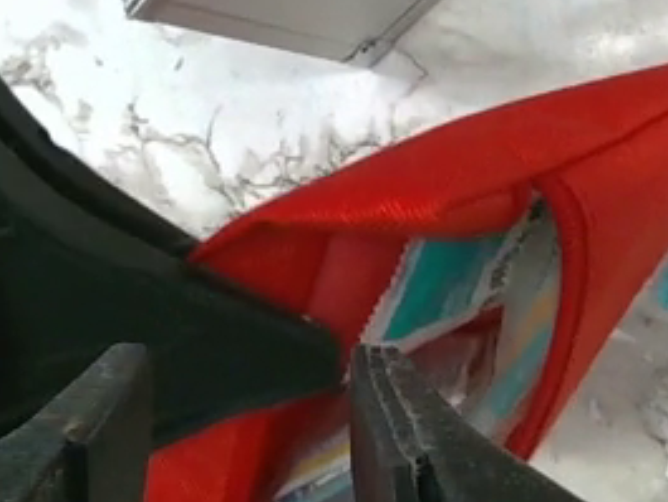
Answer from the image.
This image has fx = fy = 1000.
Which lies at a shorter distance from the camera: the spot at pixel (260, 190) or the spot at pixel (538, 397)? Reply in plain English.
Of the two, the spot at pixel (260, 190) and the spot at pixel (538, 397), the one nearest the camera is the spot at pixel (538, 397).
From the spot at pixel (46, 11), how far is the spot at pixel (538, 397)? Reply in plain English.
Measured in 3D, the distance from the spot at pixel (46, 11) to the spot at pixel (538, 397) is 0.366 meters.
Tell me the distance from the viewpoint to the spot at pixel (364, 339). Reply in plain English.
Relative to the camera, the spot at pixel (364, 339) sits at a depth of 0.227 meters.
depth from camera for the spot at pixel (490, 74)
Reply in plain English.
From the lens, the spot at pixel (490, 74) is about 0.342 meters away.
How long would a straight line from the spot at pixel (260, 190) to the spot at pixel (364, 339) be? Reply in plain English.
The distance of the spot at pixel (260, 190) from the spot at pixel (364, 339) is about 0.188 meters.
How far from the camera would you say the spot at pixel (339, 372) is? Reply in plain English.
Measured from the camera, the spot at pixel (339, 372) is 0.230 meters away.
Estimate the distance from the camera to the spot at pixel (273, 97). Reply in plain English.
From the look of it, the spot at pixel (273, 97) is 0.402 meters from the camera.
